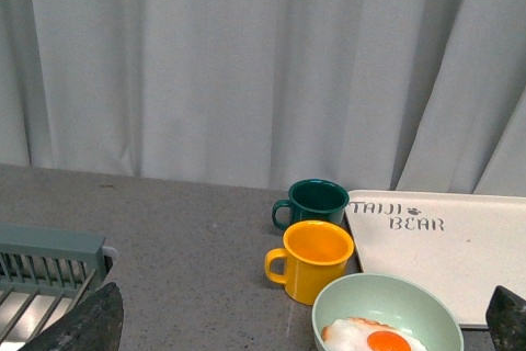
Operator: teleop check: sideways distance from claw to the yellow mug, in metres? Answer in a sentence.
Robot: The sideways correction needed to align the end effector with the yellow mug is 0.055 m to the right.
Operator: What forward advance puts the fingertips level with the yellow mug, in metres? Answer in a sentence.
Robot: Looking down the gripper's axis, the fingertips are behind the yellow mug by 0.340 m.
